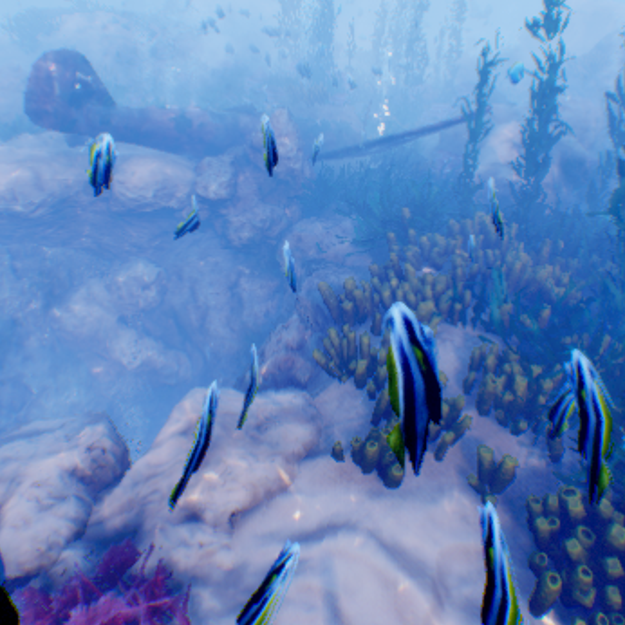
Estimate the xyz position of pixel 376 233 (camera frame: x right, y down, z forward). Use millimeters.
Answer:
(1395, -1766, 12403)

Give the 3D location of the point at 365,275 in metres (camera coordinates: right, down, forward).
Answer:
(1.04, -0.78, 11.19)

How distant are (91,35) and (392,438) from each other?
100 feet

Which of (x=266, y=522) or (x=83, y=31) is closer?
(x=266, y=522)

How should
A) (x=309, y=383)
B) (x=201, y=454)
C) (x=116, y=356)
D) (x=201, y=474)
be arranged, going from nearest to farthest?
(x=201, y=454), (x=201, y=474), (x=309, y=383), (x=116, y=356)

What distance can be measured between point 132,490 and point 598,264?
8.37 meters

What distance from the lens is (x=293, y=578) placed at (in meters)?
5.65

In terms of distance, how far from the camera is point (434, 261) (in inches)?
401

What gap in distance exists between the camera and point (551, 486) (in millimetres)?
6481

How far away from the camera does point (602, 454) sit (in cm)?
231

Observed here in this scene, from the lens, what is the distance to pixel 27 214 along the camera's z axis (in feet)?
45.7

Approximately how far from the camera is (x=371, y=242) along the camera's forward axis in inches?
472

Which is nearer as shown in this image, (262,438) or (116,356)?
(262,438)

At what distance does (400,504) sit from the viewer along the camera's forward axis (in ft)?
20.5

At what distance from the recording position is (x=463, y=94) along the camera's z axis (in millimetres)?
24371

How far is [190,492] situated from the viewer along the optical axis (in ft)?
20.6

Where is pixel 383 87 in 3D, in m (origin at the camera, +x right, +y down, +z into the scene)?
(3.64, -11.51, 27.95)

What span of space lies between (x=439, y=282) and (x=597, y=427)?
6.53m

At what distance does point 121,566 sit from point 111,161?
3.69 metres

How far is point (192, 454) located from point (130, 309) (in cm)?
1313

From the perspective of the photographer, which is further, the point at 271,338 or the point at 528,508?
the point at 271,338

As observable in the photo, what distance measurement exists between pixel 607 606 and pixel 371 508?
7.12ft

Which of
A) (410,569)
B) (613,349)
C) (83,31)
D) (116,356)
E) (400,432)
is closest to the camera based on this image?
(400,432)
